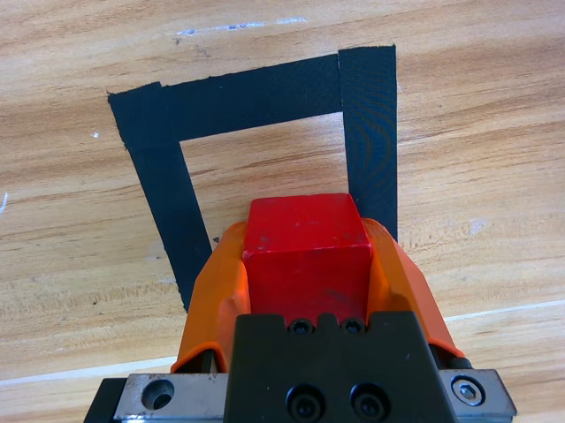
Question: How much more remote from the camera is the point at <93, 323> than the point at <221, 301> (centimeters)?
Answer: ~7.3 cm

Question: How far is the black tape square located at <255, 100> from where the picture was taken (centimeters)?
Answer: ~12.6 cm

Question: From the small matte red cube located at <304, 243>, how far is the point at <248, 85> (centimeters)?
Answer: ~5.9 cm

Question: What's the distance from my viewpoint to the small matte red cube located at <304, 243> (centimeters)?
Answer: ~11.2 cm

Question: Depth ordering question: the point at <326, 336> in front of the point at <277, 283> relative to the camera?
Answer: yes

